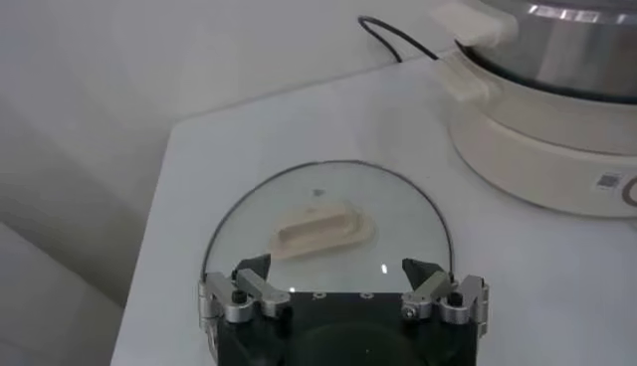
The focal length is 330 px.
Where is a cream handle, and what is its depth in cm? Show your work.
Pixel: (317, 229)
Edge pixels: (271, 239), (369, 216)
Span in pixels = √((369 - 271)² + (239 - 216)²) = 101 px
Real span ≈ 10.8 cm
Depth = focal length · real span / span in pixels = 330 · 10.8 / 101 = 35.3 cm
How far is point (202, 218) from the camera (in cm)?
43.9
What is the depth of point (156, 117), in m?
0.596
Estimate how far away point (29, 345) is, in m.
0.494
